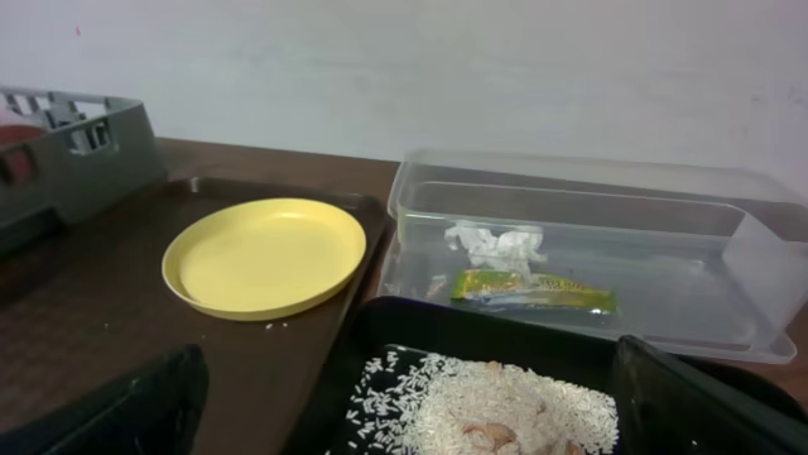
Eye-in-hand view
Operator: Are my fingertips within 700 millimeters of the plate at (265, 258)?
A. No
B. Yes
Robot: B.
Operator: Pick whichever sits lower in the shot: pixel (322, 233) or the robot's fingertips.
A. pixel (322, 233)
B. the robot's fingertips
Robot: B.
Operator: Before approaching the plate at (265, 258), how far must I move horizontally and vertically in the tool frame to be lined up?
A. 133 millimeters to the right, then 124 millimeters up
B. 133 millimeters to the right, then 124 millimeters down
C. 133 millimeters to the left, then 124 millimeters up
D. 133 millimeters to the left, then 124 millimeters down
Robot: D.
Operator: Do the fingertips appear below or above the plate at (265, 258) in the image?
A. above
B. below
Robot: B.
